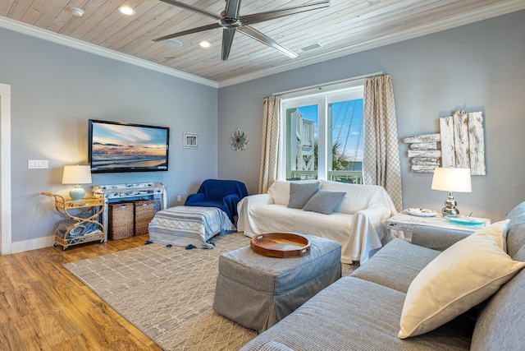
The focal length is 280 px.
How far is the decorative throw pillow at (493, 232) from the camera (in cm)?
147.5
